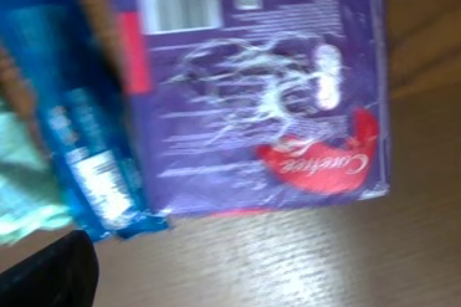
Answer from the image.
> In the camera's view, which direction should the gripper travel to get farther from the blue bar, right or left?
right
> Would it be false to say the blue bar is to the right of the purple pack from the camera's view?
yes
